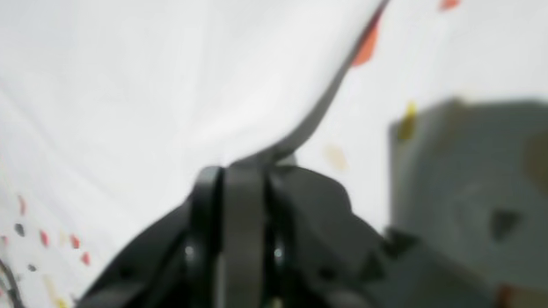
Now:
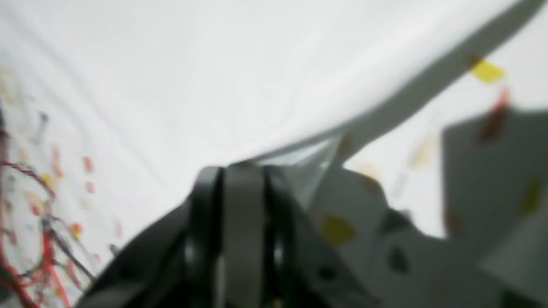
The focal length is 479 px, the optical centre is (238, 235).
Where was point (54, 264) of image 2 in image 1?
out of view
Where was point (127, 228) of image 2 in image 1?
[31, 205]
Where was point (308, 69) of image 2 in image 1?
[188, 4]
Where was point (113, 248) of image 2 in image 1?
[21, 230]
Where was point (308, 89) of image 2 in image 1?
[190, 26]
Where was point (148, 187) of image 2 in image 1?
[46, 155]
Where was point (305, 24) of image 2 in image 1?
out of view
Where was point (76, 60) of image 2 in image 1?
out of view
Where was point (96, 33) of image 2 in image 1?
out of view
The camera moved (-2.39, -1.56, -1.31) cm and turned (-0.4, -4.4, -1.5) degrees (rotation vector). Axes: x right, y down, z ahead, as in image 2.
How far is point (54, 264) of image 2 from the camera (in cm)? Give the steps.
In image 1: out of view, so can't triangulate
Depth ≈ 33.2 cm
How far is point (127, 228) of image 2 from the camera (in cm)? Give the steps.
In image 1: (31, 205)
Lens distortion: small
Without the rotation = (31, 205) rotated by (0.4, 4.4, 1.5) degrees = (74, 198)
Disparity in x = 74 - 127 = -53 px
Pixels from centre = 74 - 238 = -164 px
Depth = (focal length * move right - pixels from centre * move ahead) / disparity = (479 * (-2.39) - (-164) * (-1.31)) / (-53) = (-1144.81 - 214.84) / (-53) = -1359.65 / (-53) = 25.7 cm
